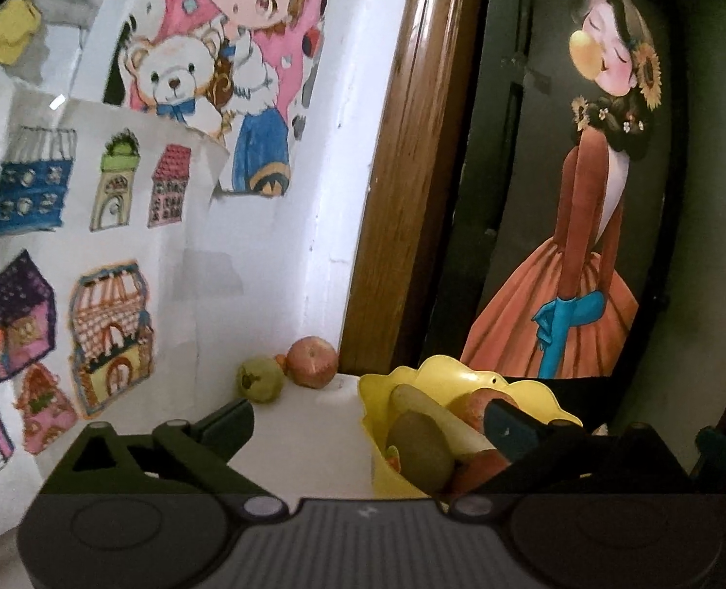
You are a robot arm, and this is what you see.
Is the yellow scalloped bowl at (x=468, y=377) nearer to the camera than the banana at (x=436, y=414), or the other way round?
The nearer one is the banana.
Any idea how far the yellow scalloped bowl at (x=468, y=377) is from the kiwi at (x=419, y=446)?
About 14.3 centimetres.
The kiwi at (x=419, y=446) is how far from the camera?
About 23.0 centimetres.
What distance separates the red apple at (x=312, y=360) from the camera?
It's about 44.5 centimetres away.
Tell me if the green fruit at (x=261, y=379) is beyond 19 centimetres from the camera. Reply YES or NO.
YES.
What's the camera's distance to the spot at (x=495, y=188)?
Looks like 65.2 centimetres.
